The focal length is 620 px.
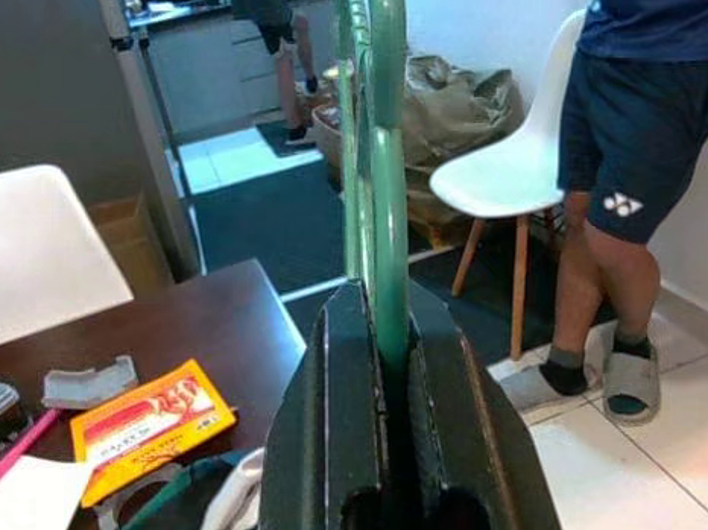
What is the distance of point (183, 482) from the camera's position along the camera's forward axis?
1.469 ft

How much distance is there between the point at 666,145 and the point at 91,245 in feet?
3.474

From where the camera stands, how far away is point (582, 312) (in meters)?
1.411

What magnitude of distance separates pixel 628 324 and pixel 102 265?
1108 mm

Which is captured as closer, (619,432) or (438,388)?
(438,388)

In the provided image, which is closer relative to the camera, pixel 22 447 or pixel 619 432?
pixel 22 447

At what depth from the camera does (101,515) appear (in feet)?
1.471

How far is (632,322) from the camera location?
4.546ft

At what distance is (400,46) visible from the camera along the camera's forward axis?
79 millimetres

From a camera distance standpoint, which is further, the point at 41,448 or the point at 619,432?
the point at 619,432

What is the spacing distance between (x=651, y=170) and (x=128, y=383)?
94.5 cm

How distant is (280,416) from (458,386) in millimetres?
22

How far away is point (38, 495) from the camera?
48.3 cm

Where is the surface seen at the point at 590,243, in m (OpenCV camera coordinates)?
(0.462, -0.044, 1.237)

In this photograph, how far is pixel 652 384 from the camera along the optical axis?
1.413m

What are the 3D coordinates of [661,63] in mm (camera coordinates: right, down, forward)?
(524, -345, 1056)

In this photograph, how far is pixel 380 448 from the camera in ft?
0.231

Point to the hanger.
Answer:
[379,90]
